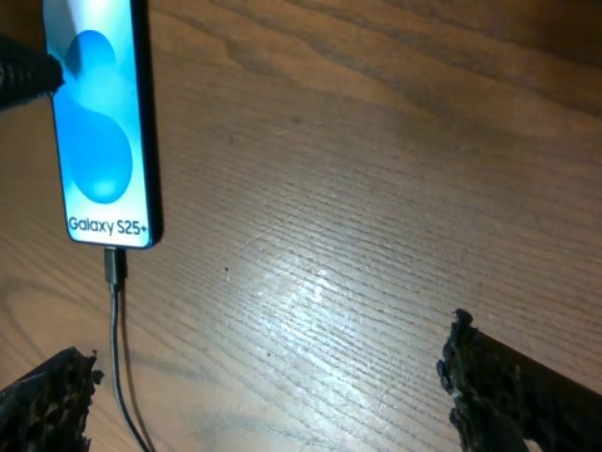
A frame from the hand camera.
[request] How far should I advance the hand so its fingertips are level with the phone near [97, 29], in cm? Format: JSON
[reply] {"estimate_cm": 18.3}
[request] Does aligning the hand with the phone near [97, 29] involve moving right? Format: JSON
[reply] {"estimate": false}
